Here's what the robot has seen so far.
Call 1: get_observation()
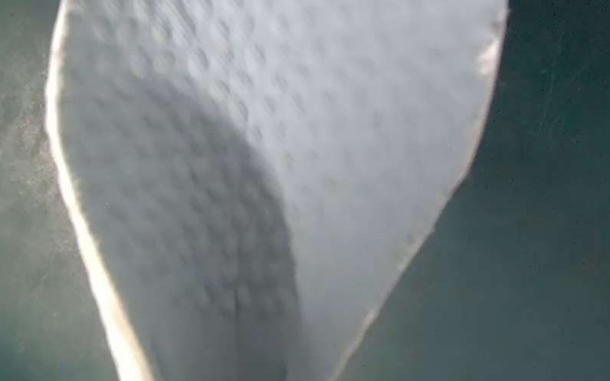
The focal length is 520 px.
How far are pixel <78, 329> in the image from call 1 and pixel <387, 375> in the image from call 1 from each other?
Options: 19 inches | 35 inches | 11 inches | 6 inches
6 inches
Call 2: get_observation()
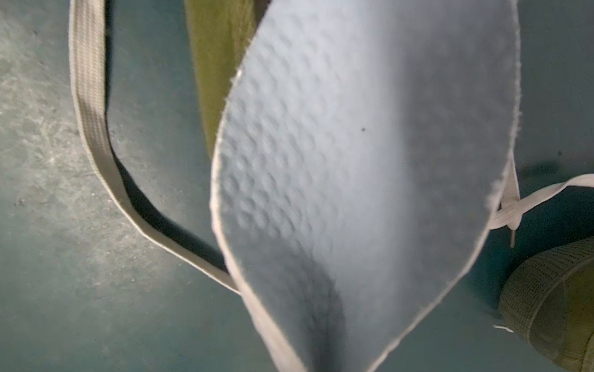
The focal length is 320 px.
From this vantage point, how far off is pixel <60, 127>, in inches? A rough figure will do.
6 inches
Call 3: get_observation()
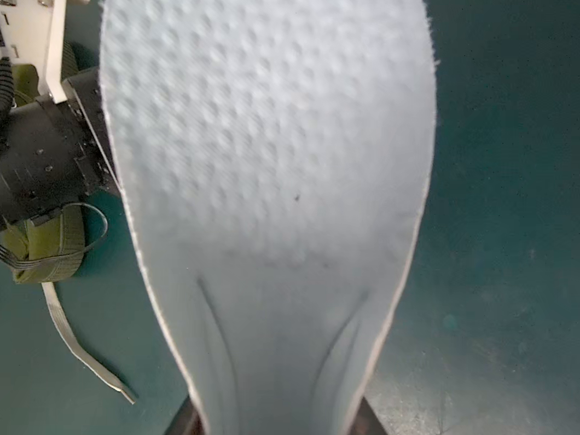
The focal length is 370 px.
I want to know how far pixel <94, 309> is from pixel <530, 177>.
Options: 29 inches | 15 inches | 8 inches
15 inches
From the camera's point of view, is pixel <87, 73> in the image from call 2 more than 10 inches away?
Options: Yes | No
No
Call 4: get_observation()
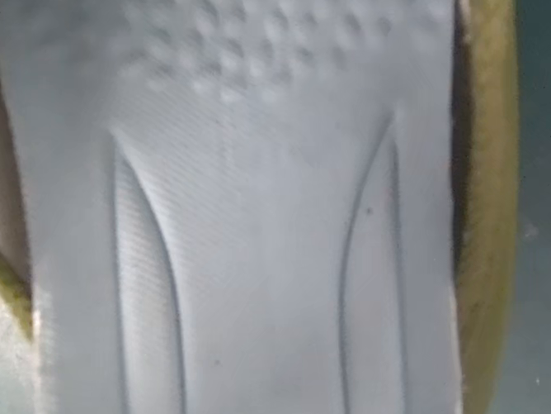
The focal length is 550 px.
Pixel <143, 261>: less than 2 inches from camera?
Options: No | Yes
No
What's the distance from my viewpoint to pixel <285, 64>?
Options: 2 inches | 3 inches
3 inches
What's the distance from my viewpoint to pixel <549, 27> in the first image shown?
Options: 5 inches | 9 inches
9 inches
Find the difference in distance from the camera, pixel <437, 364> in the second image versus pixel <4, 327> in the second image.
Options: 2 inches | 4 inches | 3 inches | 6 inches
4 inches
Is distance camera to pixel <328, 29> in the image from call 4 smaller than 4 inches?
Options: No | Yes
Yes
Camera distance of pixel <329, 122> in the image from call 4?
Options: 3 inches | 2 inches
3 inches
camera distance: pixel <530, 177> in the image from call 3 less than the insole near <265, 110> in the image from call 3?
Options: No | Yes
No
